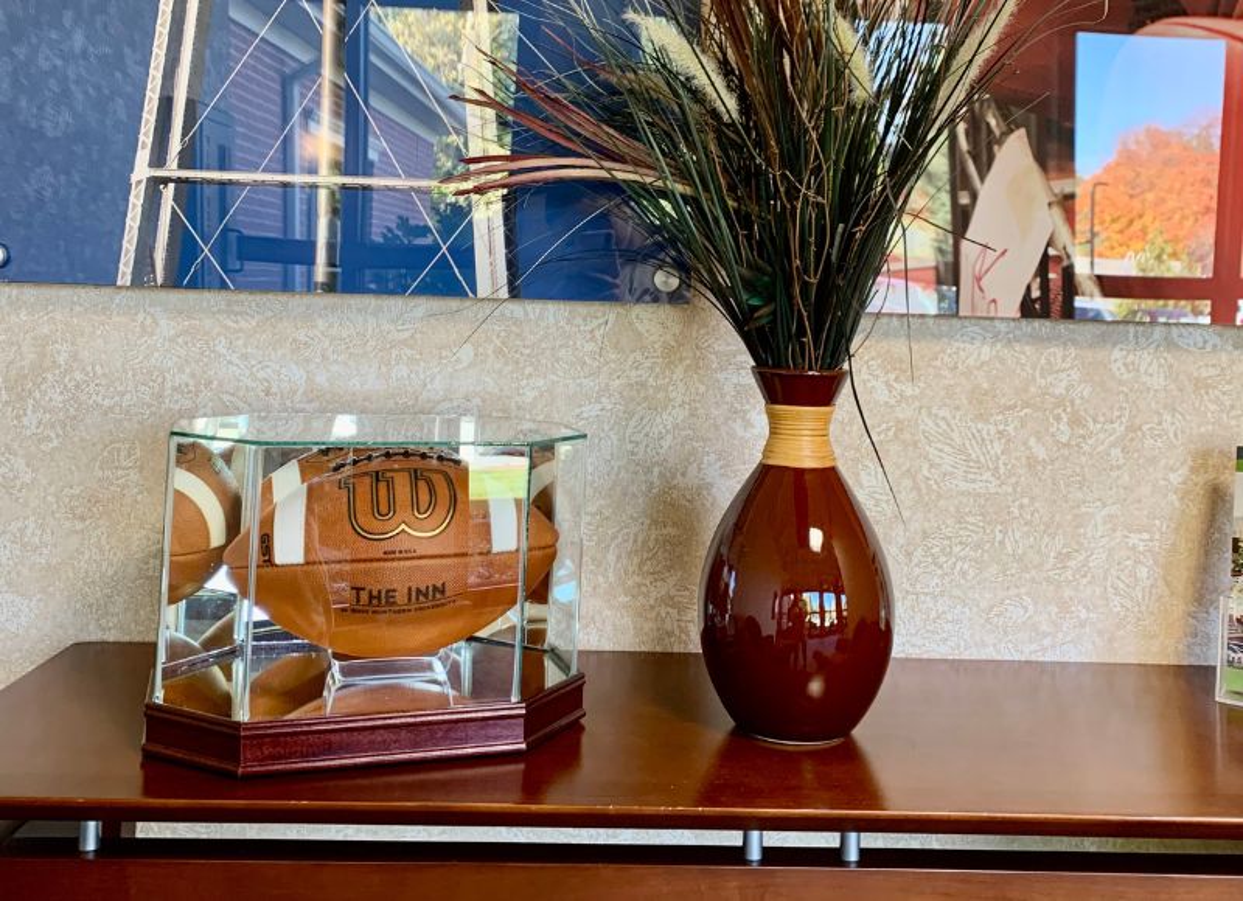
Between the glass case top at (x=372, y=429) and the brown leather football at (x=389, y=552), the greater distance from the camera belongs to the glass case top.
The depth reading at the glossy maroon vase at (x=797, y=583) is 1.4 m.
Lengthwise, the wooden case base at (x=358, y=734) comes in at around 0.4 m.
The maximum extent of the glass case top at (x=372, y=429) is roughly 0.4 m.
